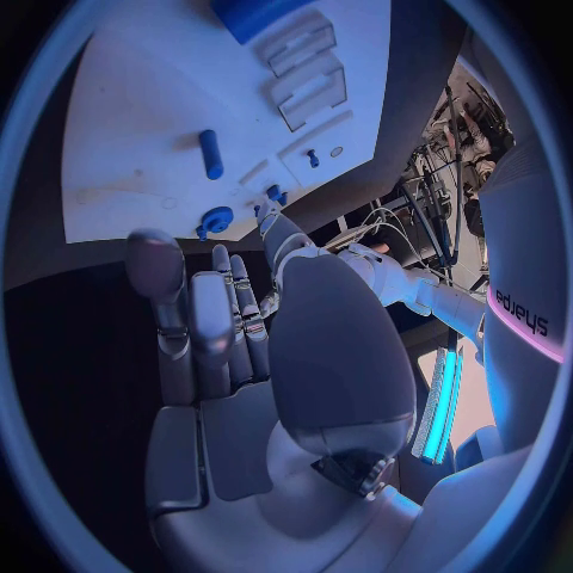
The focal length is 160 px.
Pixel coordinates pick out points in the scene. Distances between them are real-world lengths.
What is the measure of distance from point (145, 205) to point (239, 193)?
0.149m

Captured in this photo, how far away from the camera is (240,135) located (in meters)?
0.146

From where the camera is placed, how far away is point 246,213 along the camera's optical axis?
0.330m

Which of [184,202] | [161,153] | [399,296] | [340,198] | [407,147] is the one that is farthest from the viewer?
[340,198]

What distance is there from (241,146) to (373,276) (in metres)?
0.307

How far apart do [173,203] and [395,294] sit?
48.0 cm

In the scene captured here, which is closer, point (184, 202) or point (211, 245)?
point (184, 202)

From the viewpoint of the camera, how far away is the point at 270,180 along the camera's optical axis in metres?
0.248

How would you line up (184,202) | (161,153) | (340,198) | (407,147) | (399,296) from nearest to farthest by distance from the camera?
(161,153) < (184,202) < (407,147) < (399,296) < (340,198)

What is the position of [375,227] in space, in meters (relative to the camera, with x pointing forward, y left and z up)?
(1.307, -0.852, 0.429)

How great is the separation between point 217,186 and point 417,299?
540 millimetres

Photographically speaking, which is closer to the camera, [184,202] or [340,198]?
[184,202]

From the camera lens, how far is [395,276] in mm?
336

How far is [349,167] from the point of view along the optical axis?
0.960 feet

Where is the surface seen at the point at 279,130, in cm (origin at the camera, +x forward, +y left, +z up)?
(16.0, 0.3, 14.9)

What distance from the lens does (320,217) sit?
23.44 inches

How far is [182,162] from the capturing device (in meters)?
0.140

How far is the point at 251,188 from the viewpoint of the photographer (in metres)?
0.247

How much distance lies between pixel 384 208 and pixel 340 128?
1280 mm

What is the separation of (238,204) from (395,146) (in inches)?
13.85

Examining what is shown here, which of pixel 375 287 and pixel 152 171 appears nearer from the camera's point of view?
pixel 152 171

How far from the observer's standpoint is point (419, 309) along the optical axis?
378mm

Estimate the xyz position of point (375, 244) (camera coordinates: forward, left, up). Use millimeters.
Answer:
(1610, -1035, 371)
